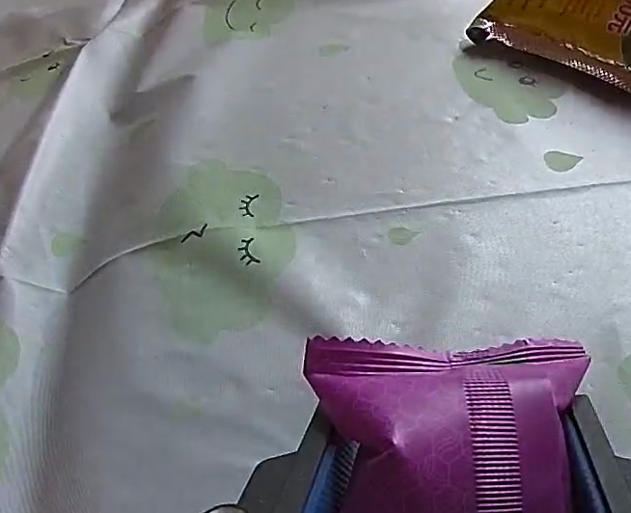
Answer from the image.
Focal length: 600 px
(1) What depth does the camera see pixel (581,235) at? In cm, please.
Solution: 16.0 cm
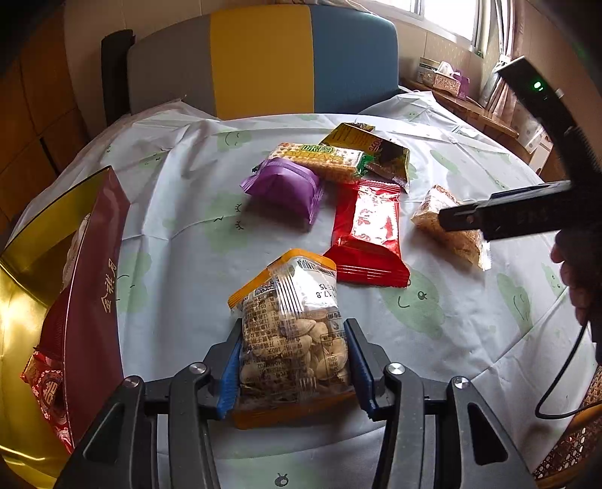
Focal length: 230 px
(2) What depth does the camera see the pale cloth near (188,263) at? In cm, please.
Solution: 15.6 cm
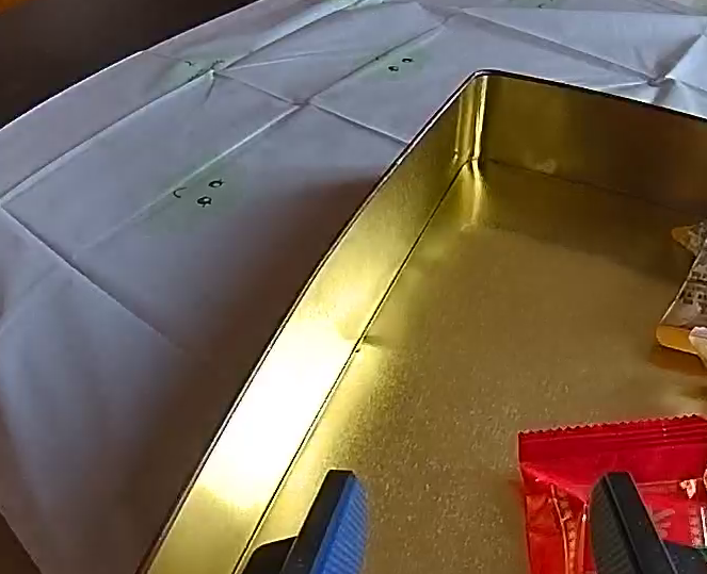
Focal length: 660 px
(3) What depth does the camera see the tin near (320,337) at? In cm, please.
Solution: 21.0 cm
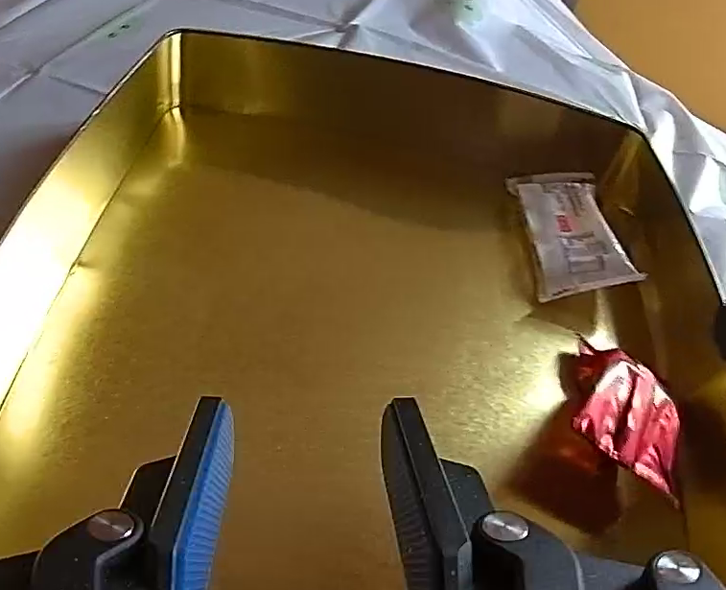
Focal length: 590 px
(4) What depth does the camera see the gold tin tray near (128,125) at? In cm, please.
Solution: 26.5 cm
